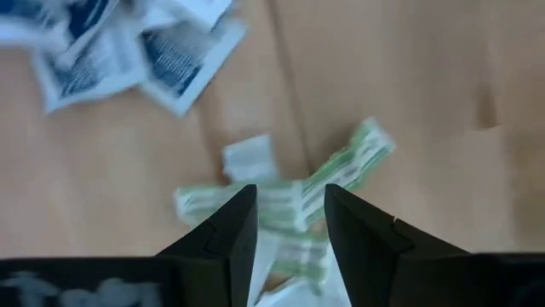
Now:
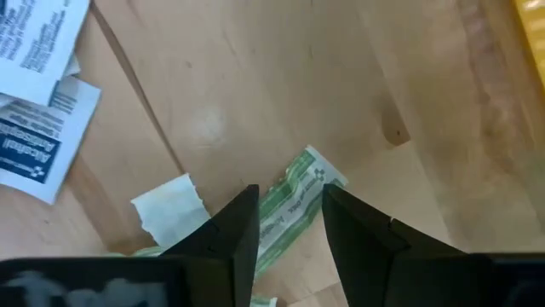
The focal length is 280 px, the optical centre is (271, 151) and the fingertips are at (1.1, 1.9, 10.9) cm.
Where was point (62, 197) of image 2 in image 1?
[189, 114]
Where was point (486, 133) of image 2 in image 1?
out of view
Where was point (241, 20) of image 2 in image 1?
out of view
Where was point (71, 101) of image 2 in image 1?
[223, 33]
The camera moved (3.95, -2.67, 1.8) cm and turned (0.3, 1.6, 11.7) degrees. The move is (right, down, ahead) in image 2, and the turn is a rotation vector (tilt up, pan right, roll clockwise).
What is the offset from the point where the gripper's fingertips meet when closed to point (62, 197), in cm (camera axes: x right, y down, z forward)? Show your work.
Match in image 1: (189, 114)
Lens distortion: small
With the camera's turn undone = (189, 114) rotated by (-0.3, -1.6, -11.7) degrees = (175, 133)
Parallax in x = 175 - 62 = 113 px
Pixels from centre = 175 - 271 = -96 px
Depth = (focal length × move right - pixels from centre × move ahead) / parallax = (280 × 3.95 - (-96) × 1.8) / 113 = (1106 - (-172.8)) / 113 = 1278.8 / 113 = 11.3 cm
Right of the camera ≈ -8.6 cm
Down from the camera ≈ 1.9 cm
From the fingertips = (right, down, depth) - fingertips = (-8.6, 1.9, 11.3) - (1.1, 1.9, 10.9) = (-9.7, 0.0, 0.4) cm
Between the fingers? no
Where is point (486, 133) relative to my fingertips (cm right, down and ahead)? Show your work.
Match in image 1: out of view, so can't triangulate
Depth by eye ≈ 10.9 cm
Right of the camera = (x - centre x) × depth / focal length = (486 - 271) × 10.9 / 280 = 8.4 cm
Down from the camera = (y - centre y) × depth / focal length = (133 - 151) × 10.9 / 280 = -0.7 cm
From the fingertips = (right, down, depth) - fingertips = (8.4, -0.7, 10.9) - (1.1, 1.9, 10.9) = (7.3, -2.6, 0.0) cm
Between the fingers? no
